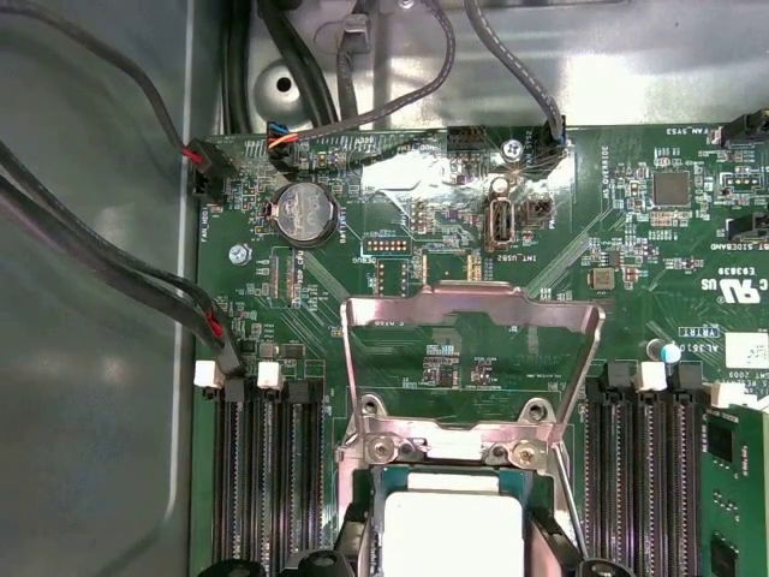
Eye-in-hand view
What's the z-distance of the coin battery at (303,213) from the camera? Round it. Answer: 16 cm
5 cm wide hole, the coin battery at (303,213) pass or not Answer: yes
